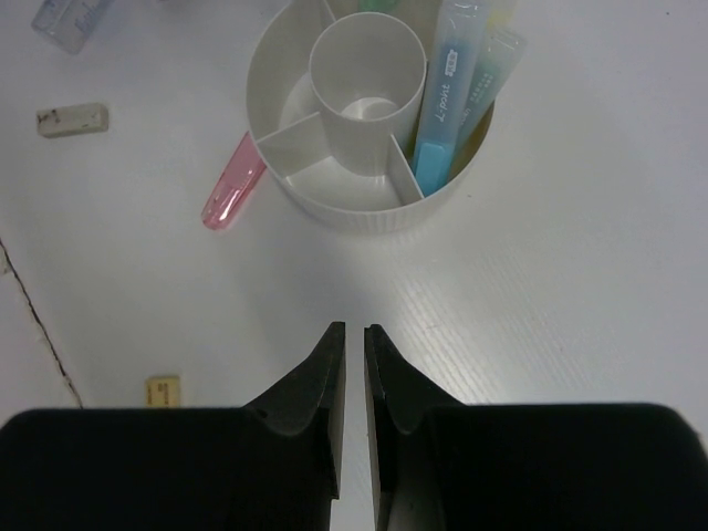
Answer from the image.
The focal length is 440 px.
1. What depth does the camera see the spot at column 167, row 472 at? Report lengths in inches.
1.2 inches, roughly.
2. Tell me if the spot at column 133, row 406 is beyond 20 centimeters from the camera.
Yes
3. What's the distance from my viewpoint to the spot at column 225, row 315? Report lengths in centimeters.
33.8 centimeters or so.
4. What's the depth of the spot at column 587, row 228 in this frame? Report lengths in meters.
Depth: 0.329 meters.
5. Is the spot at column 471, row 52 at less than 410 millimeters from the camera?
Yes
